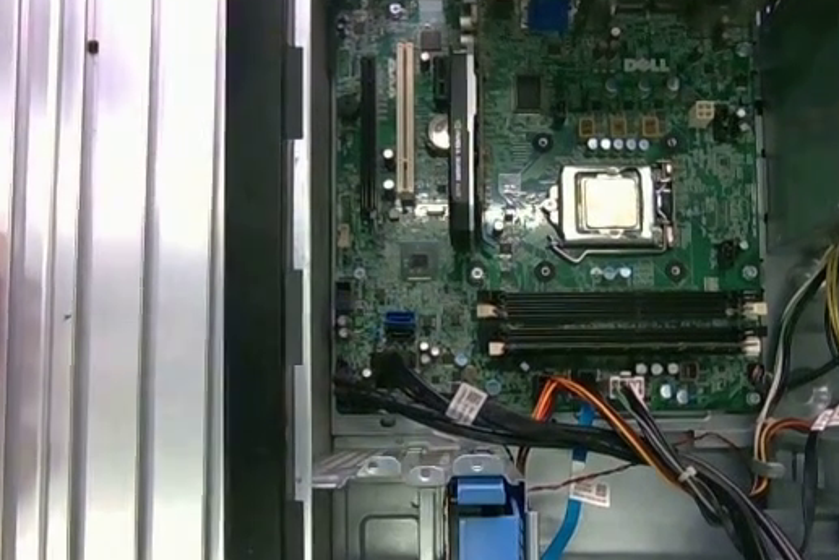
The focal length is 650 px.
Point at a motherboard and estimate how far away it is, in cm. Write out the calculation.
Pixel: (544, 174)
Edges: (336, 195), (755, 195)
Size in pixels = 755 - 336 = 419 px
Physical size ~ 24.4 cm
Depth = focal length * physical size / size in pixels = 650 * 24.4 / 419 = 37.9 cm
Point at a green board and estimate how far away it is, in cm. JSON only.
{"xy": [623, 77], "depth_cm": 37.7}
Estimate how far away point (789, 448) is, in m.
0.335
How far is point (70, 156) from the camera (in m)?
0.386
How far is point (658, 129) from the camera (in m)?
0.369
